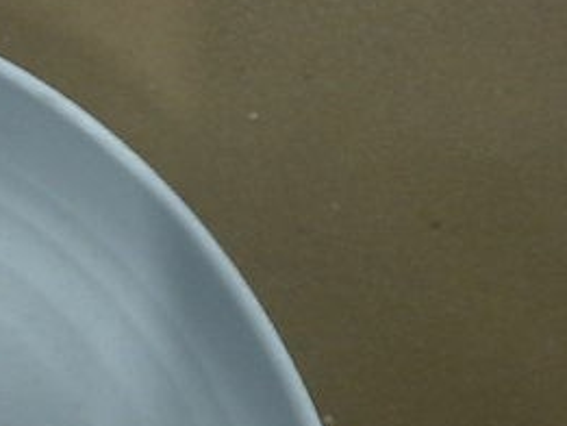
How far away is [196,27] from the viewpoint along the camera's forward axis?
18.4 cm

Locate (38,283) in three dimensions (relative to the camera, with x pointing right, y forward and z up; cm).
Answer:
(-4.2, 17.2, -1.2)

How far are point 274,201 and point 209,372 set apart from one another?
3.5 cm

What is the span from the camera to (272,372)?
152mm

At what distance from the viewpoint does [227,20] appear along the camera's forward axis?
18.3 centimetres

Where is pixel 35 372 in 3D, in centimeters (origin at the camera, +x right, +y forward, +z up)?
(-4.3, 17.2, -2.8)

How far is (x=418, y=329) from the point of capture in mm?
174

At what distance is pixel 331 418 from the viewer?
174mm

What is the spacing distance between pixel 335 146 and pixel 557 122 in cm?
3.8

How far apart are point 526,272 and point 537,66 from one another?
0.119ft

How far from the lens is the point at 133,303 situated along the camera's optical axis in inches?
6.51

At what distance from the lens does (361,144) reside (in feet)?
0.585

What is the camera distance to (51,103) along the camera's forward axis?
0.157m

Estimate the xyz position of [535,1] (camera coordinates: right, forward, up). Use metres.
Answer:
(0.044, 0.178, 0.037)

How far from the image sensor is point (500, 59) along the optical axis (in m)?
0.178

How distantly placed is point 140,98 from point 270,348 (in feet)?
0.191

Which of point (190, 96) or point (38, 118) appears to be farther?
point (190, 96)

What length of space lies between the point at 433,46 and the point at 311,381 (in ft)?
0.206

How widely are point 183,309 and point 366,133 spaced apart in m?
0.046

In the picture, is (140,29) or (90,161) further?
(140,29)
